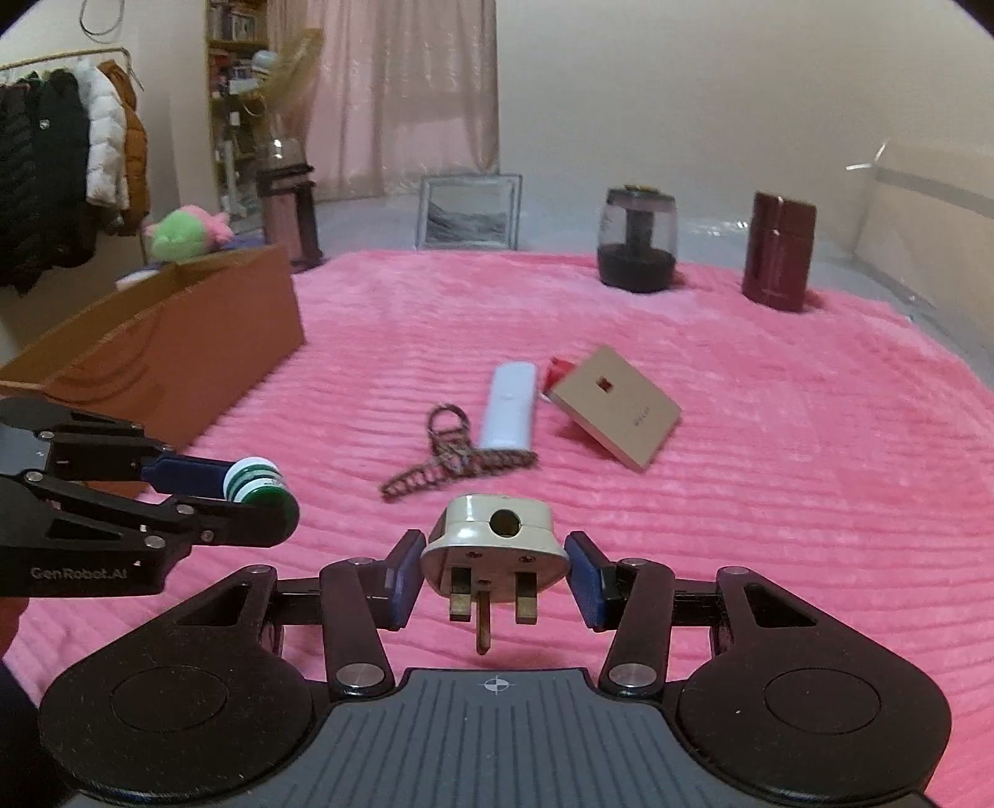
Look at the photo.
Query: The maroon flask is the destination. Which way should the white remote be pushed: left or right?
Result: right
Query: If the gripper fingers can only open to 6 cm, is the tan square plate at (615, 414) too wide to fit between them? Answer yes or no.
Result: yes
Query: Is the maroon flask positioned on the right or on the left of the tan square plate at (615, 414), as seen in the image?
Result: right
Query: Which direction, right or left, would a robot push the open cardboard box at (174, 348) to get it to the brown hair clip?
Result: right
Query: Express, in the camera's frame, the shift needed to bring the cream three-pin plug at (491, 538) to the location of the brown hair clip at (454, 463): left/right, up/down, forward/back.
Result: 2.7 cm to the left, 0.3 cm up, 20.8 cm forward
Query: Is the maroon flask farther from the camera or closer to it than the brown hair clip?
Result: farther
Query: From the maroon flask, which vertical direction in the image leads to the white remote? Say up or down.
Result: down
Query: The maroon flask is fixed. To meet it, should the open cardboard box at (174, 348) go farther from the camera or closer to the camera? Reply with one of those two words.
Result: farther
